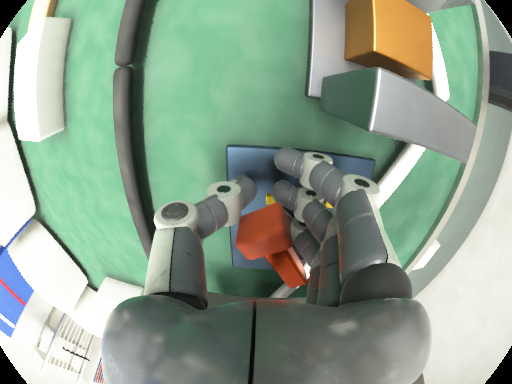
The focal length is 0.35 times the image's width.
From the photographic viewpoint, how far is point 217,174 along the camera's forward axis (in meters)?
0.189

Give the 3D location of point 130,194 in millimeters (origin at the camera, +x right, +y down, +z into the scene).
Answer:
(-145, 3, 173)

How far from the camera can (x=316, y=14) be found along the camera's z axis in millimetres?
91

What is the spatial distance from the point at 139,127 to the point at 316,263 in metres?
0.218

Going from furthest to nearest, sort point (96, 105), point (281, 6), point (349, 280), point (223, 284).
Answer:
1. point (223, 284)
2. point (96, 105)
3. point (281, 6)
4. point (349, 280)

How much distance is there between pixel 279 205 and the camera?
128mm

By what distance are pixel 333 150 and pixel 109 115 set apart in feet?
0.857

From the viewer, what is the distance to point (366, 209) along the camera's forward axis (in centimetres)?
6.5

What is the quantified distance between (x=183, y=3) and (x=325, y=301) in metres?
0.251

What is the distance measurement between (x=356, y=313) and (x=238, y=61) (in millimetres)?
178

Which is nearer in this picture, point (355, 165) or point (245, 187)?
point (245, 187)

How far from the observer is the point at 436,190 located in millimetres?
180

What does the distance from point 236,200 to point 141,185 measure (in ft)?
0.511

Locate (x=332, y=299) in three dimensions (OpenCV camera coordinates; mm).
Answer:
(33, 47, 63)

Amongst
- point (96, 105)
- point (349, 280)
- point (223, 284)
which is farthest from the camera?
point (223, 284)

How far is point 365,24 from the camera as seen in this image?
0.066m

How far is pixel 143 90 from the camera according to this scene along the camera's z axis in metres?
0.141

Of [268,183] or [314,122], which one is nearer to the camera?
[314,122]

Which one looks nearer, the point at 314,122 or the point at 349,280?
the point at 349,280

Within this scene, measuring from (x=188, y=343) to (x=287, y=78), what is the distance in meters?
0.175

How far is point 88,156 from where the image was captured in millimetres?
181

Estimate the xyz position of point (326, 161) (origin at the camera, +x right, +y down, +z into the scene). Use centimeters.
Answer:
(4.6, -2.0, 11.1)

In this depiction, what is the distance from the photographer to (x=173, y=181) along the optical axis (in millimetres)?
197
